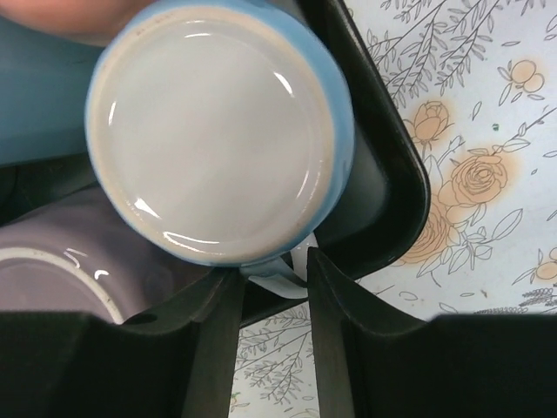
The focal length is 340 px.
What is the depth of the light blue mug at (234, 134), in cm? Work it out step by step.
Physical size ≈ 7.7 cm
Endpoints: (91, 82), (348, 176)
Size in the image = √((348 − 91)² + (176 − 82)²) = 274 px
Distance from the camera = focal length × physical size ÷ size in the image = 340 × 7.7 ÷ 274 = 9.6 cm
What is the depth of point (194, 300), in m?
0.090
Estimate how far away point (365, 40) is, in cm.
16.1
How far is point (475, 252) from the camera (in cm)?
18.7
